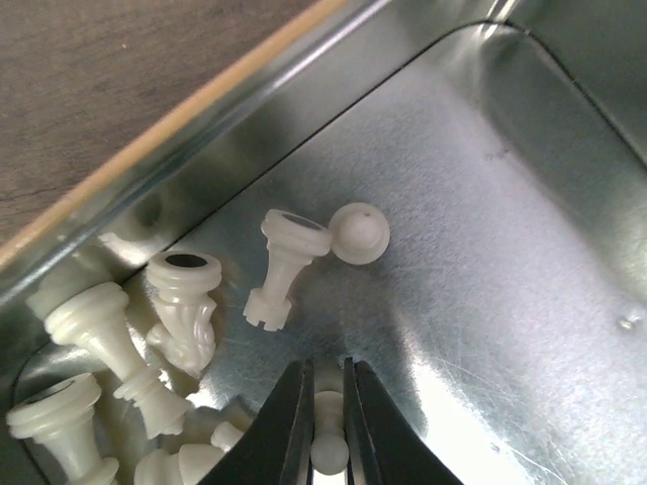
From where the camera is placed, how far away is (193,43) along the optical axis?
115 millimetres

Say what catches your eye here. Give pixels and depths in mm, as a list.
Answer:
- shiny tray (486, 202): 104 mm

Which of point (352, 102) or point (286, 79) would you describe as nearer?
point (286, 79)

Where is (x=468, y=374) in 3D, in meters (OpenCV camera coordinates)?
(0.039, 0.035, 0.104)

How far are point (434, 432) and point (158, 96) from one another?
0.403ft

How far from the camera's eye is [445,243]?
105mm

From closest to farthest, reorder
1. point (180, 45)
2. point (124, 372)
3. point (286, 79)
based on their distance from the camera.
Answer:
point (286, 79)
point (124, 372)
point (180, 45)

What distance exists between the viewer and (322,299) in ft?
0.349

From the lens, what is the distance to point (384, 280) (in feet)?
0.346

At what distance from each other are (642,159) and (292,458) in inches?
4.36

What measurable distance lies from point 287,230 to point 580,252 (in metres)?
0.077

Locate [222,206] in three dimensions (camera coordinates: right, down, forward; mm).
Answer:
(-27, -10, 108)

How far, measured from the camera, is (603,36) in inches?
3.42

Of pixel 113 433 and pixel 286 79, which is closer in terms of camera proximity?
pixel 286 79

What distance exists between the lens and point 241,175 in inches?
3.78

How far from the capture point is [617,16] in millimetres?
81

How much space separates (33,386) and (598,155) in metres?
0.166

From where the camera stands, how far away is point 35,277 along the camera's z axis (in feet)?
0.223
